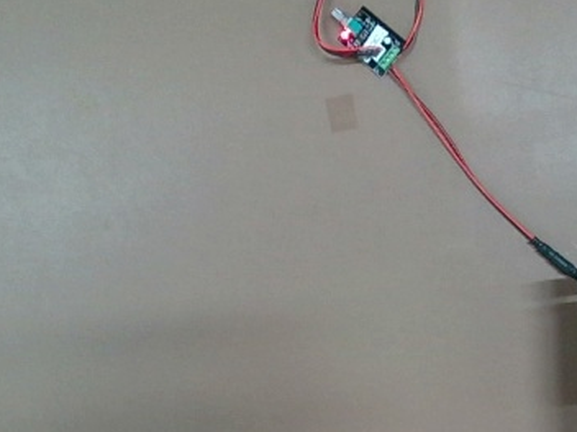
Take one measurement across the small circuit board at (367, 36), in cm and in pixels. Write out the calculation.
Physical span ≈ 5.2 cm
Opposite edges: (347, 19), (394, 60)
Span in pixels = √((394 - 347)² + (60 - 19)²) = 62 px
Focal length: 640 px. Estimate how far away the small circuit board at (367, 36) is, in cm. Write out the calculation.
Depth = focal length · physical span / span in pixels = 640 · 5.2 / 62 = 53.7 cm
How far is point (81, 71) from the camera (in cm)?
55.2
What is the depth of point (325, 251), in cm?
57.1
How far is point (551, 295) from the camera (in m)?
0.57
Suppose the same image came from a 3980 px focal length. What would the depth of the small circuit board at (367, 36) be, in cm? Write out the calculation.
Depth = focal length · physical span / span in pixels = 3980 · 5.2 / 62 = 333.8 cm
